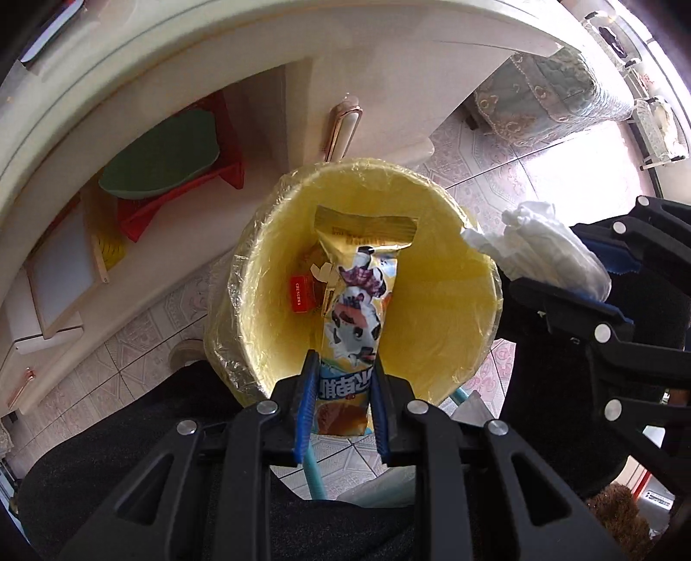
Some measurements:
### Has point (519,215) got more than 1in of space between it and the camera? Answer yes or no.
Yes.

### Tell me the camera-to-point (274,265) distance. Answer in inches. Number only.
11

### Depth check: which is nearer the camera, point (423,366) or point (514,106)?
point (423,366)

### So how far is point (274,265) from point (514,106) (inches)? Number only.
22

